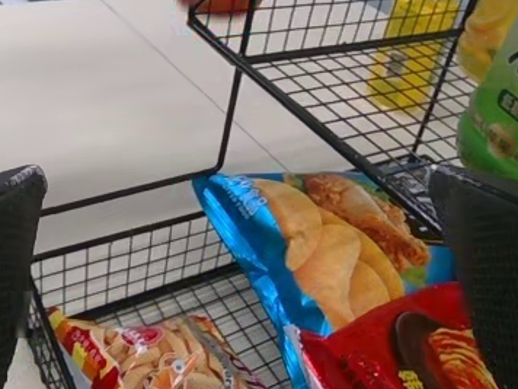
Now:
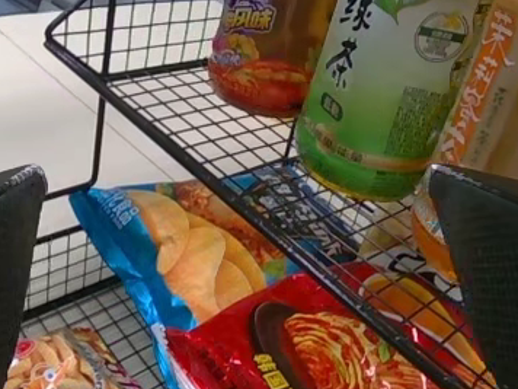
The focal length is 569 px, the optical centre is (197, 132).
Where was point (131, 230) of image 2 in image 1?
[258, 221]
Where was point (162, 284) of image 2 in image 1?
[291, 281]
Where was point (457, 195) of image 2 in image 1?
on the gripper
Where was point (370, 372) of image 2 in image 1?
out of view
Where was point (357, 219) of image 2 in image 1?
hidden
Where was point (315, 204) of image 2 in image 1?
hidden
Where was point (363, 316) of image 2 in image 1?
out of view
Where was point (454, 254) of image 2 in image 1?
on the gripper
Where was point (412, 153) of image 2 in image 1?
out of view
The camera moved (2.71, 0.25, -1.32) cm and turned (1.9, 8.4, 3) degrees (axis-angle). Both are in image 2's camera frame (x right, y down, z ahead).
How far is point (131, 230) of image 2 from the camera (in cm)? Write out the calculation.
Match in image 1: (258, 221)
Lens distortion: small
Without the rotation = (258, 221) rotated by (-1.9, -8.4, -3) degrees = (180, 239)
Parallax in x = 180 - 131 = 49 px
Pixels from centre = 180 - 197 = -17 px
Depth = (focal length × move right - pixels from centre × move ahead) / parallax = (569 × 2.71 - (-17) × (-1.32)) / 49 = (1541.99 - 22.44) / 49 = 1519.55 / 49 = 31.0 cm
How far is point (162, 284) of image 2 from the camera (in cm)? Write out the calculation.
Match in image 1: (291, 281)
Lens distortion: small
Without the rotation = (291, 281) rotated by (-1.9, -8.4, -3) degrees = (215, 296)
Parallax in x = 215 - 162 = 53 px
Pixels from centre = 215 - 197 = 18 px
Depth = (focal length × move right - pixels from centre × move ahead) / parallax = (569 × 2.71 - 18 × (-1.32)) / 53 = (1541.99 - (-23.76)) / 53 = 1565.75 / 53 = 29.5 cm
